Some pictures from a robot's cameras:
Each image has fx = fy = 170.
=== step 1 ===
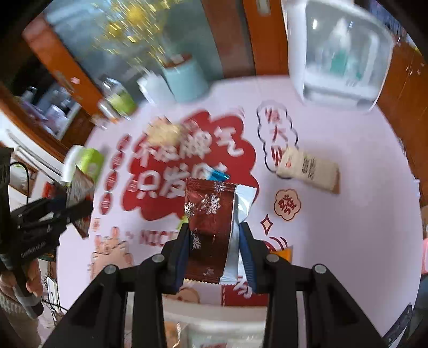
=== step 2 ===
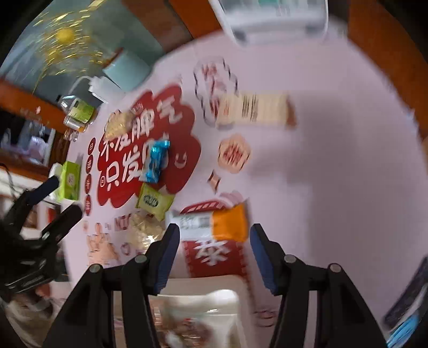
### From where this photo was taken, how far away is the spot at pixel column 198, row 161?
Approx. 0.270 metres.

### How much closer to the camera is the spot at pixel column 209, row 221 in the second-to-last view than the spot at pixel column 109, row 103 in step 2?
0.336 metres.

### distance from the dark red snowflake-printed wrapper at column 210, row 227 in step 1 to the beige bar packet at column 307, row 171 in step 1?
Approx. 0.245 metres.

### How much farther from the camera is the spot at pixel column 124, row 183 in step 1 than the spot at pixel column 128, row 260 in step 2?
0.097 metres.

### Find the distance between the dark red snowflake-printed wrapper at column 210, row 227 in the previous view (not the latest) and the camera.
Approx. 0.111 metres.

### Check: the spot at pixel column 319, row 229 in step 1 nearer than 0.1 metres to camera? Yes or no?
No.

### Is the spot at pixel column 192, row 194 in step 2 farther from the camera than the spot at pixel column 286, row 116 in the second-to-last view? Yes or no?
No.

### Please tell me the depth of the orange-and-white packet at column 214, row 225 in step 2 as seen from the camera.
Approx. 0.221 metres.

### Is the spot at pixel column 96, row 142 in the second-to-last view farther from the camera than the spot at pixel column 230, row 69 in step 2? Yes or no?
Yes.

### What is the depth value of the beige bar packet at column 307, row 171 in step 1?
Approx. 0.270 metres.

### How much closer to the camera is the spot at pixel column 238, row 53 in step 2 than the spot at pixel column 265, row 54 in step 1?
0.083 metres.

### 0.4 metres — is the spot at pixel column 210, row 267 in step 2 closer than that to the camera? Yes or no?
Yes.

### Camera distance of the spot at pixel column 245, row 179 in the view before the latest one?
Approx. 0.310 metres.

